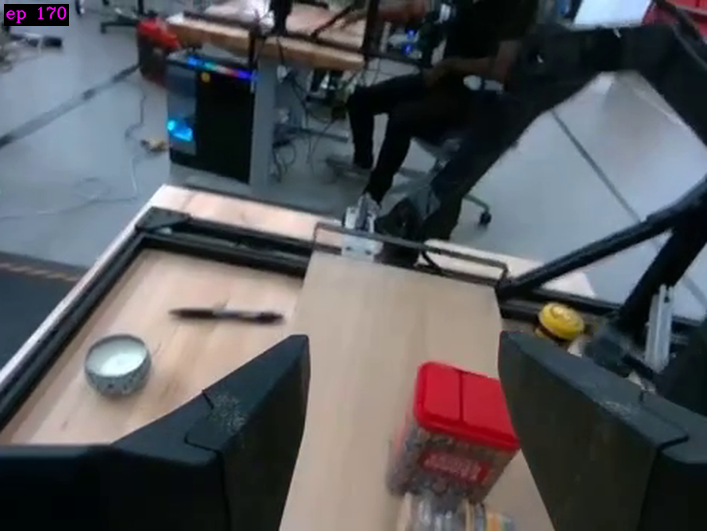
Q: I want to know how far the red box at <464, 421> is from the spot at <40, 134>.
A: 306.6 centimeters
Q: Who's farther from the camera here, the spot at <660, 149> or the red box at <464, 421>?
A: The spot at <660, 149>
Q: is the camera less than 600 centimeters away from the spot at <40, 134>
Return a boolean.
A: True
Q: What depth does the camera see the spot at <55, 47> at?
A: 384.7 centimeters
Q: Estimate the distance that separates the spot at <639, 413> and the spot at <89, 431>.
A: 50.7 centimeters
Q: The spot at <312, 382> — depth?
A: 36.6 centimeters
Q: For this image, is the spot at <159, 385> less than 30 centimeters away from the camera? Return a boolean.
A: False
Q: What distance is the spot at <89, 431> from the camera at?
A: 45.5 centimeters
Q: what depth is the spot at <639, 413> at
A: 6.5 centimeters
